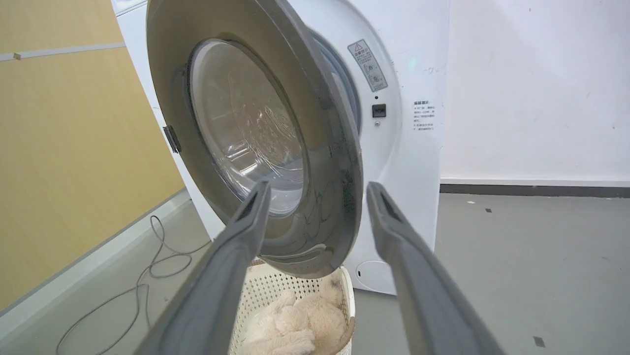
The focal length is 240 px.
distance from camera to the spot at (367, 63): 37.5 cm.
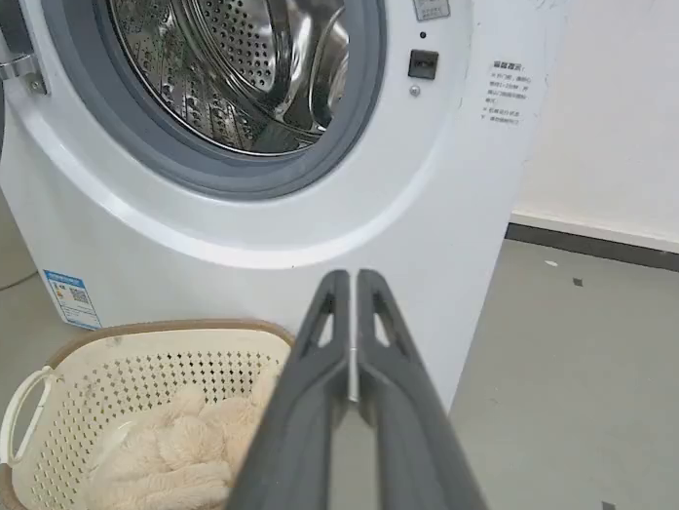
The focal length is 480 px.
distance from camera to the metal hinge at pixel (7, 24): 45.9 cm.
